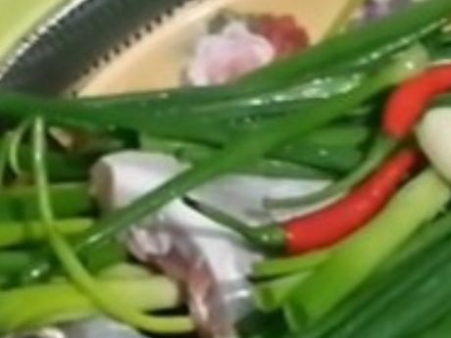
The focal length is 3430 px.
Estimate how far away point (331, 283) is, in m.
0.737
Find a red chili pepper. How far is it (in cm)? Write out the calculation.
Pixel: (344, 210)
Endpoints: (281, 249), (419, 161)
Apparent size = sqrt((419 - 281)^2 + (249 - 161)^2) = 164 px
True size: about 3.6 cm
Distance from the camera = focal length * true size / apparent size = 3430 * 3.6 / 164 = 75.3 cm
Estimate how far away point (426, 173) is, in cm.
76.1
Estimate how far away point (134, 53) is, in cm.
82.3
